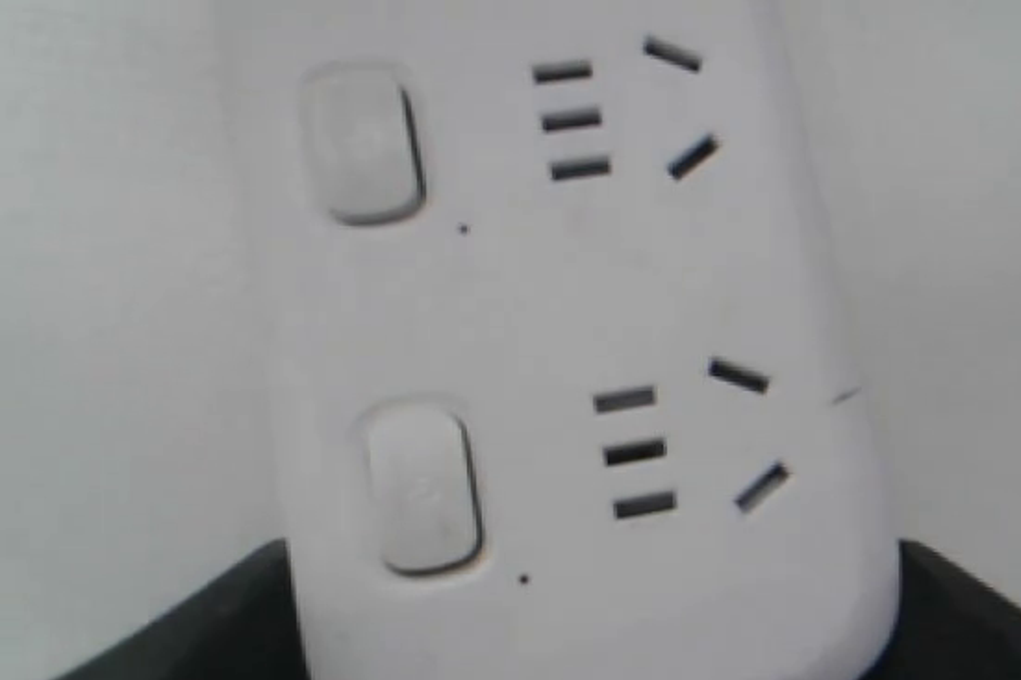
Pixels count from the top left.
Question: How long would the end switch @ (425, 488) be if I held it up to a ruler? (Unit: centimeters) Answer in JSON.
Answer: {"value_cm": 1.9}

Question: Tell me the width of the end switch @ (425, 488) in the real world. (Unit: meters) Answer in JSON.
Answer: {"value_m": 0.011}

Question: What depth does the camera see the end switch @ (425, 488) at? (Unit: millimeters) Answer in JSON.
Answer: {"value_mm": 102}

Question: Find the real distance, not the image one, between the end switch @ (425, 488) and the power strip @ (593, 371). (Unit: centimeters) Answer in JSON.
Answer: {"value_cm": 2.4}

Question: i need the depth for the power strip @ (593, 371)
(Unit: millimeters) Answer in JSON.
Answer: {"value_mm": 107}

